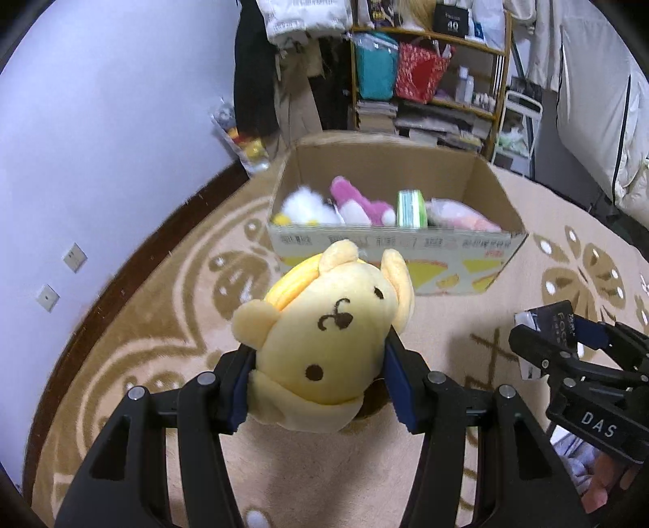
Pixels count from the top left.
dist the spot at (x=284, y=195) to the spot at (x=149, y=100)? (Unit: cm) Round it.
96 centimetres.
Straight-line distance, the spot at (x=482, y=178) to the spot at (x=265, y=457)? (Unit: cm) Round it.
38 centimetres.
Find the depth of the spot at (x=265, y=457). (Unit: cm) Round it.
17 centimetres.
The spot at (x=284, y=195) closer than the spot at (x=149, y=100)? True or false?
True.
